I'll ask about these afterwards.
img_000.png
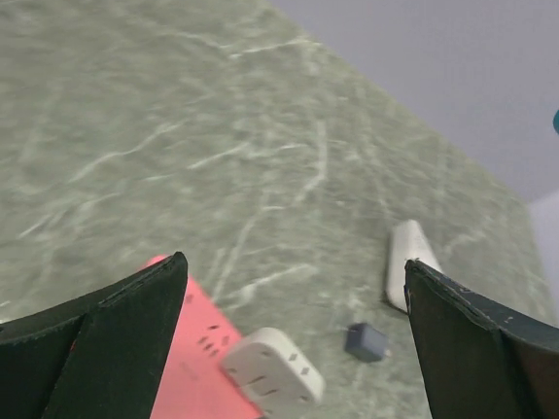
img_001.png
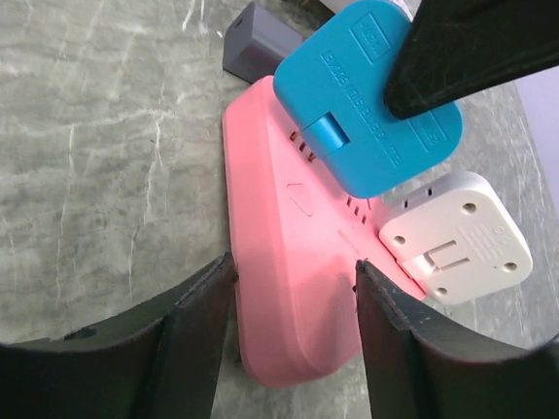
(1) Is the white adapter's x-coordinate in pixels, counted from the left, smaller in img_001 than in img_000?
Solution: no
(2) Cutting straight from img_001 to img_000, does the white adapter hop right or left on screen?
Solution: left
